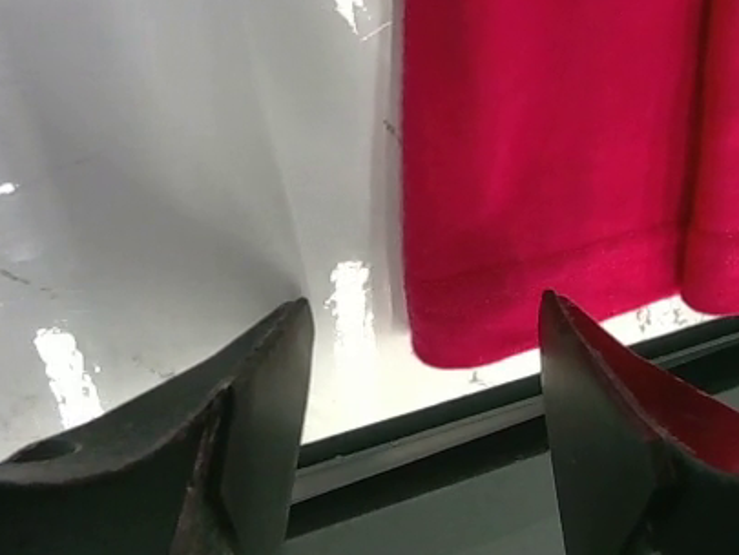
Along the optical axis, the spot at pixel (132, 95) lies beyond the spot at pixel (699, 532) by 5.6 cm.
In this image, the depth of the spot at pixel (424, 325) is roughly 15.4 cm.
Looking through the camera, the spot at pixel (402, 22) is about 12.3 cm away.
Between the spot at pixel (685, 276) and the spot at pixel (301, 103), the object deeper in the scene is the spot at pixel (685, 276).
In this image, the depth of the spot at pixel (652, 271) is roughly 17.1 cm.
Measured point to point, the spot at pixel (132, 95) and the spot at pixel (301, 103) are 2.8 cm apart.
